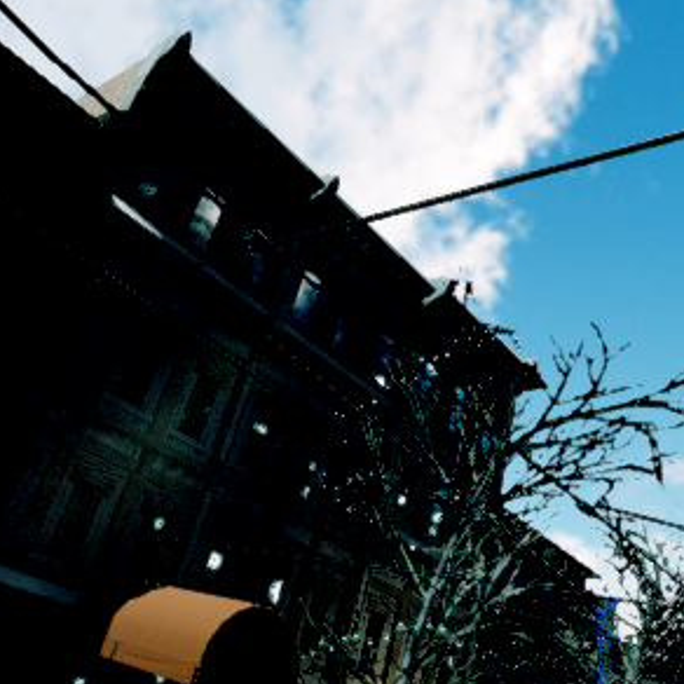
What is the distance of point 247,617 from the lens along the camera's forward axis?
1119 centimetres

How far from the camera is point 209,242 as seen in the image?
53.8ft

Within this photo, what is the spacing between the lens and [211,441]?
16040 mm

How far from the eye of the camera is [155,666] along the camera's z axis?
36.2 feet

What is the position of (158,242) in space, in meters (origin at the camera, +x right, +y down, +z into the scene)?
(-3.74, -2.06, 14.96)

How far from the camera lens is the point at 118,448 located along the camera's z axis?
14.2m

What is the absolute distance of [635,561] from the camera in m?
21.2

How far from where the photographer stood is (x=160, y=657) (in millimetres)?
11062

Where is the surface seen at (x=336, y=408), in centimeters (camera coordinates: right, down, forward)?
(-18, 158, 1882)

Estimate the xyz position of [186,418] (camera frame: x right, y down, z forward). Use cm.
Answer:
(-324, 151, 1560)

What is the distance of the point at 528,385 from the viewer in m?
24.9

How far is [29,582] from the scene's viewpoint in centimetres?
1258
